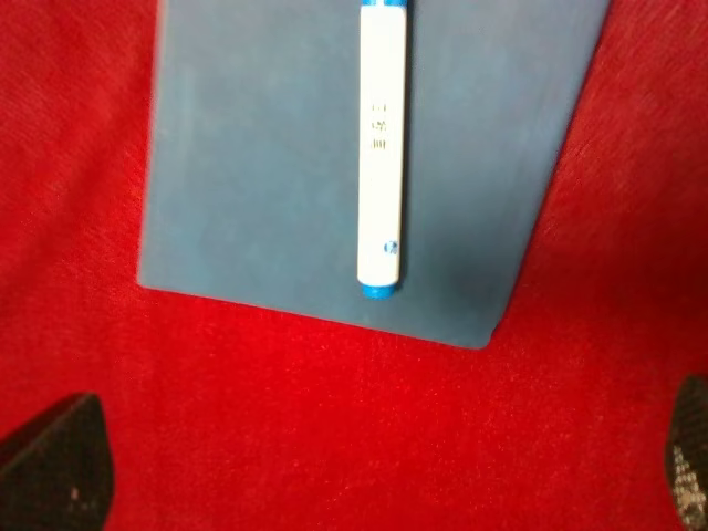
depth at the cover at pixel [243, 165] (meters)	0.260
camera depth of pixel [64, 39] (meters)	0.257
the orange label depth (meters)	orange label not visible
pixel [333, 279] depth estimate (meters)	0.278
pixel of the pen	[383, 154]
